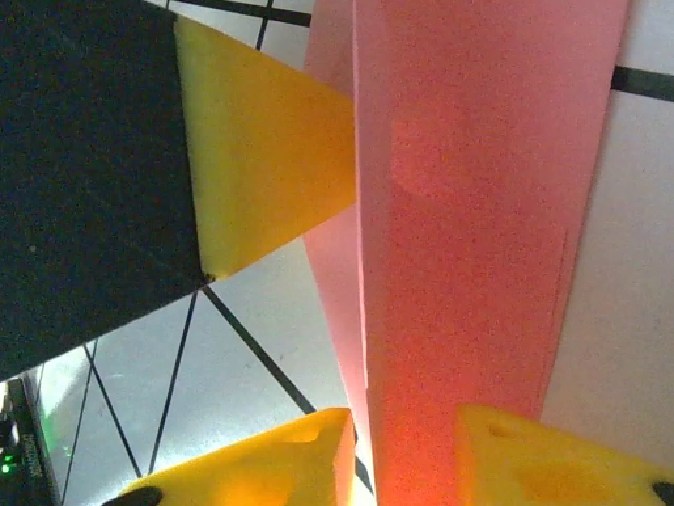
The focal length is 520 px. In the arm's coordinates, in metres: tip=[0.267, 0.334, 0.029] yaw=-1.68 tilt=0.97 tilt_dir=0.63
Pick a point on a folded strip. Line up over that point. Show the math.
Folded strip: at (482, 184)
Spot straight below the gripper: (463, 420)
Offset right in the picture ≈ 0.011 m
Offset up in the picture ≈ 0.046 m
Picture right, in the arm's axes = (cos(yaw), sin(yaw)) = (cos(-1.68), sin(-1.68)) = (-0.109, -0.994)
Picture up, in the arm's axes = (-sin(yaw), cos(yaw)) = (0.994, -0.109)
Move = offset right * picture right + offset up * picture up = 0.011 * (-0.109, -0.994) + 0.046 * (0.994, -0.109) = (0.045, -0.016) m
Target = tip + move = (0.267, 0.334) + (0.045, -0.016) = (0.312, 0.318) m
Length of the move = sqrt(0.045^2 + (-0.016)^2) = 0.048 m
Lined up before moving (within 0.02 m)? 0.048 >= 0.02, so no
